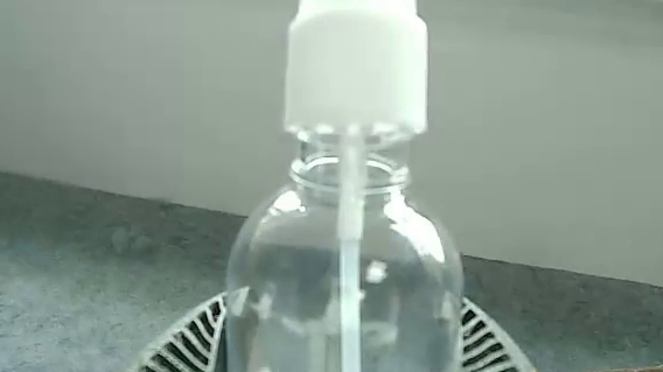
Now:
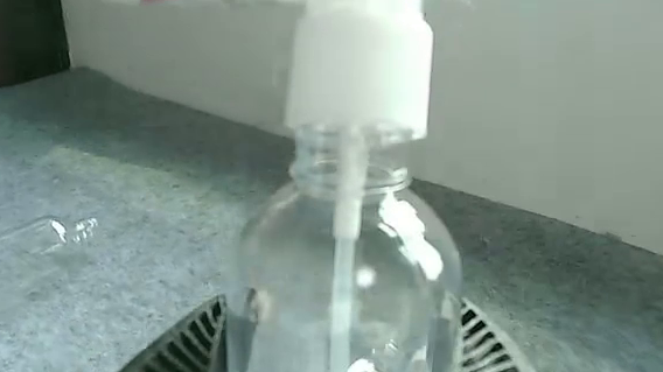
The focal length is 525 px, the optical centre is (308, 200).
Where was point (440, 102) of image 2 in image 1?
[237, 141]
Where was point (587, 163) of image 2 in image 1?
hidden
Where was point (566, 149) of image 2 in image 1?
hidden
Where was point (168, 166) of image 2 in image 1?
out of view
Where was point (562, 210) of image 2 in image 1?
hidden
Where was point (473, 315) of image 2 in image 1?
on the gripper
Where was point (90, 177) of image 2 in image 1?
out of view
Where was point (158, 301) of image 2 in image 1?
out of view
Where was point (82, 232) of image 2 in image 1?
out of view
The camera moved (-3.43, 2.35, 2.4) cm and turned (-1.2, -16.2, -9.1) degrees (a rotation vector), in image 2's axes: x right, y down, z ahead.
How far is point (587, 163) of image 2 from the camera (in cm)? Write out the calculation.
Same point in image 1: hidden, so can't triangulate
Depth by eye ≈ 43.4 cm
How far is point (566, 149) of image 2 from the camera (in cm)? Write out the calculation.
Same point in image 1: hidden, so can't triangulate
Depth by eye ≈ 43.8 cm
